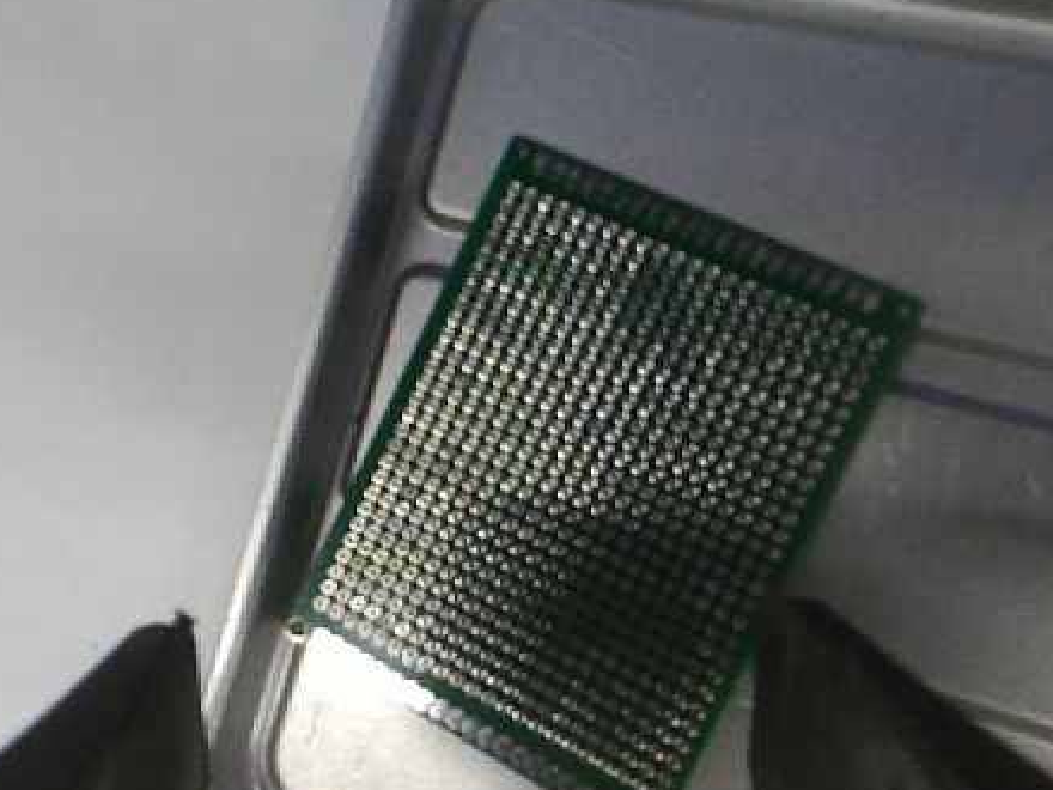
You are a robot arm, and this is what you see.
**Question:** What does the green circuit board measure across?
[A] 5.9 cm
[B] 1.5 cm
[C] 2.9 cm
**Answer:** A

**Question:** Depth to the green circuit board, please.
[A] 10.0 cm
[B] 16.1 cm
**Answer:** B

